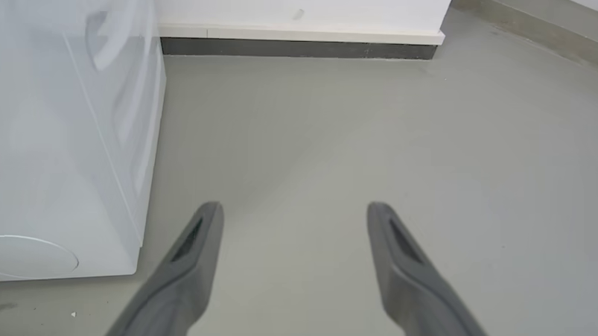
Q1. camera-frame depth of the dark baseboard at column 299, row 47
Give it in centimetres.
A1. 92.7 centimetres

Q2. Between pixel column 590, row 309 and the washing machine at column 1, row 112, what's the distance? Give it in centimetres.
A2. 77.6 centimetres

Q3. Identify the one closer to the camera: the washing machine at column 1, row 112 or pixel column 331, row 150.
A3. The washing machine at column 1, row 112

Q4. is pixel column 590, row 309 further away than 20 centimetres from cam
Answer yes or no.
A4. Yes

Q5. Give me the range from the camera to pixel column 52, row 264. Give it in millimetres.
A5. 423 millimetres

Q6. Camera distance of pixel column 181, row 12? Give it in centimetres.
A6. 83.6 centimetres

